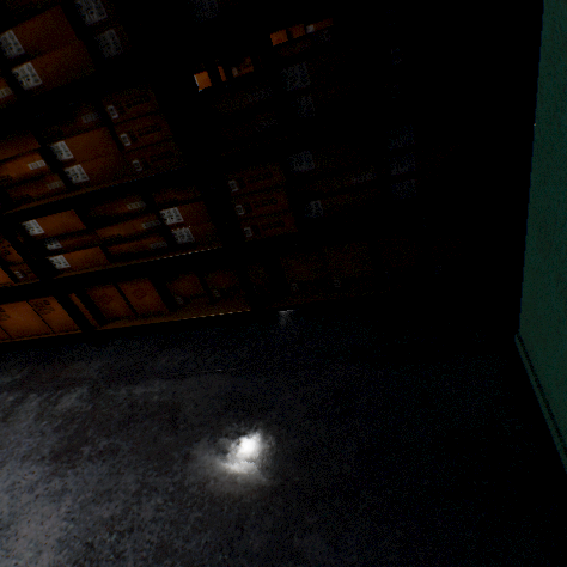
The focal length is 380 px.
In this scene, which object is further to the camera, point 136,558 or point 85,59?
point 85,59

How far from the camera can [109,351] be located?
2513 mm

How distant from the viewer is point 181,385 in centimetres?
202

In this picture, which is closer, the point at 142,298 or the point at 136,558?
the point at 136,558

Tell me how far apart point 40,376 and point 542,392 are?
2793mm

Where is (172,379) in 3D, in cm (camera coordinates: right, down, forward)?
(-60, 53, 208)

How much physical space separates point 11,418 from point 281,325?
1664 millimetres

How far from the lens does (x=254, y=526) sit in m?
1.29

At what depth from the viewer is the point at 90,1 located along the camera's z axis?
5.06 feet

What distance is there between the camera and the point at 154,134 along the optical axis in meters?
1.76

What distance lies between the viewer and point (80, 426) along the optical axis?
1998 millimetres

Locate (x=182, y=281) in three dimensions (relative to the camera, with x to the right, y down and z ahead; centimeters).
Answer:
(-61, 0, 235)

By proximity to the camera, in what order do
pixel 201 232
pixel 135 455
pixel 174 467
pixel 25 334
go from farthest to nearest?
pixel 25 334
pixel 201 232
pixel 135 455
pixel 174 467

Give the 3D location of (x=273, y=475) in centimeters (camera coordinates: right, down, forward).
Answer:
(-4, 74, 143)

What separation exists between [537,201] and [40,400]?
268 cm

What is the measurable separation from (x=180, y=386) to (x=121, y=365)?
0.55 metres

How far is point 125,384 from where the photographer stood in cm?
217

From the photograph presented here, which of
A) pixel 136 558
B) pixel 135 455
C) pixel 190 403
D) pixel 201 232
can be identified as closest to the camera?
pixel 136 558

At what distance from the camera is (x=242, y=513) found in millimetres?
1340

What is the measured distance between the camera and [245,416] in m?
1.71

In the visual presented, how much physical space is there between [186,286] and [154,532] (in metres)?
1.34

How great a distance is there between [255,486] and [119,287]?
1546 mm

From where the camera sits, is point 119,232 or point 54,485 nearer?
point 54,485
